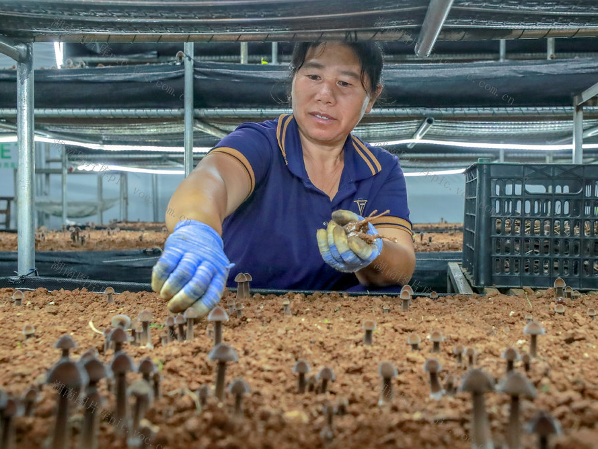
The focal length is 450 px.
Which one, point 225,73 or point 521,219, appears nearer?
point 521,219

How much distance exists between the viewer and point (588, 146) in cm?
524

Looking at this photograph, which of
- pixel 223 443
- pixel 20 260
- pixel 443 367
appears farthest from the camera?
pixel 20 260

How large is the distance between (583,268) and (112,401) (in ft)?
6.81

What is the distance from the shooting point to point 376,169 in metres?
2.34

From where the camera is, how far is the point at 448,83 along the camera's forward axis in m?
3.24

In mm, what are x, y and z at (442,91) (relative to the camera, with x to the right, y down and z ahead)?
(1044, -961, 3252)

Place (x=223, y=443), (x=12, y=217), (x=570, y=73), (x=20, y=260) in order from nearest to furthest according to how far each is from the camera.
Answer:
(x=223, y=443) → (x=20, y=260) → (x=570, y=73) → (x=12, y=217)

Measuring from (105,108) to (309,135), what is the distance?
6.46ft

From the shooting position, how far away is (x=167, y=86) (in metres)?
3.28

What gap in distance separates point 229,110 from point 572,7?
99.9 inches

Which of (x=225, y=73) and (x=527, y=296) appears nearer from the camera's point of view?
(x=527, y=296)

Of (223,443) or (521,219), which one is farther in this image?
(521,219)

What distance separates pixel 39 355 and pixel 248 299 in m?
0.80

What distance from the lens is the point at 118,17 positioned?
1354mm

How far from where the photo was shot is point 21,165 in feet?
6.97

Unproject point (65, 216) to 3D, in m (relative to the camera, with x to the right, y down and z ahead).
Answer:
(-3.69, -0.13, 7.06)

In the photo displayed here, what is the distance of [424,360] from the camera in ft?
3.56

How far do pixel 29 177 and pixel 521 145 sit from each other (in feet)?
16.8

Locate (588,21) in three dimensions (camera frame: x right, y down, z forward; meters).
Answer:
(0.89, -0.62, 1.38)

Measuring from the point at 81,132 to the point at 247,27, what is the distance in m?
4.04

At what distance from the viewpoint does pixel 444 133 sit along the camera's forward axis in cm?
457

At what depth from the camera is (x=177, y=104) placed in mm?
3388
